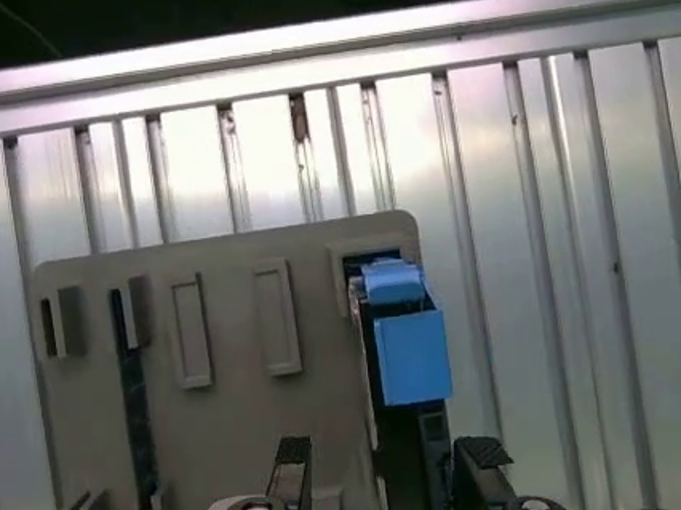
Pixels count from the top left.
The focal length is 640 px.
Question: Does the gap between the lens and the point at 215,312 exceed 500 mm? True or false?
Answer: false

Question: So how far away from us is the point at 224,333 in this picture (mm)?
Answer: 339 mm

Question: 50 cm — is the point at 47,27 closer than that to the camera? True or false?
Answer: false

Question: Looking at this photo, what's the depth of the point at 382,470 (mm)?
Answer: 194 mm

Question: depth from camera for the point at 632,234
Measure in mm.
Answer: 347 mm

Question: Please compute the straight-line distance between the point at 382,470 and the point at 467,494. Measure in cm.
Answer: 5.8 cm

